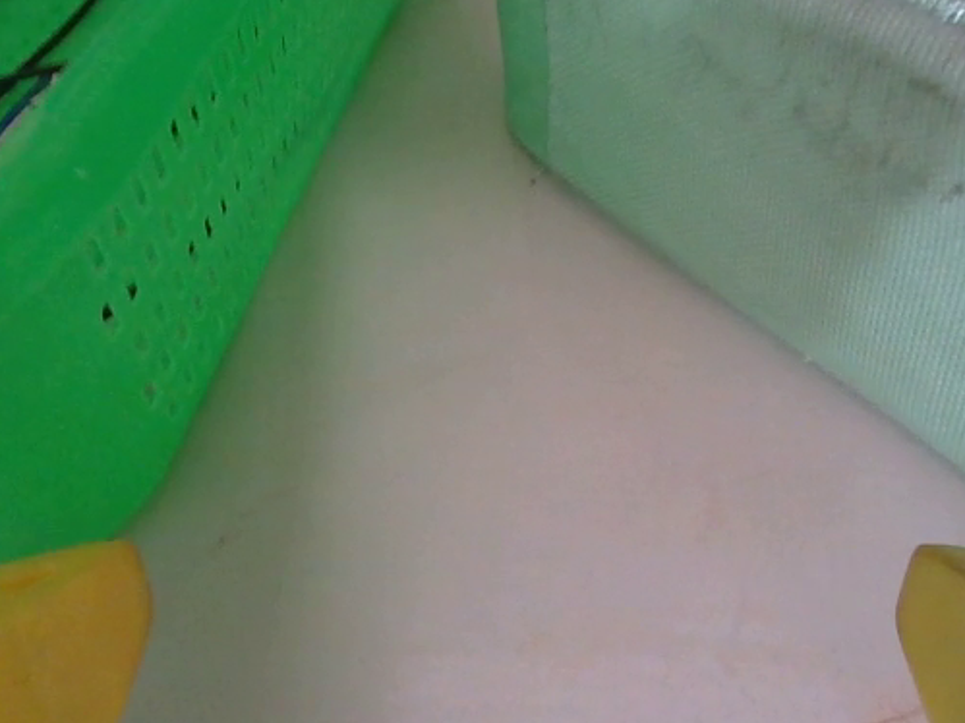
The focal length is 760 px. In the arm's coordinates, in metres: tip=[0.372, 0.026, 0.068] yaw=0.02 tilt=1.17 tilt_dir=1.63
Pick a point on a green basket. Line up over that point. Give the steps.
Green basket: pixel (80, 273)
Going straight down, the gripper lands at: (545, 697)
Offset right in the picture ~ -0.067 m
Offset up in the picture ~ 0.044 m
Picture right, in the arm's axes = (cos(yaw), sin(yaw)) = (cos(0.02), sin(0.02)) = (1.000, 0.020)
Picture up, in the arm's axes = (-sin(yaw), cos(yaw)) = (-0.020, 1.000)
Move = offset right * picture right + offset up * picture up = -0.067 * (1.000, 0.020) + 0.044 * (-0.020, 1.000) = (-0.068, 0.043) m
Goal = tip + move = (0.372, 0.026) + (-0.068, 0.043) = (0.304, 0.069) m
Distance to move = sqrt((-0.068)**2 + 0.043**2) = 0.080 m
Already lined up (within 0.02 m)? 0.080 >= 0.02, so no
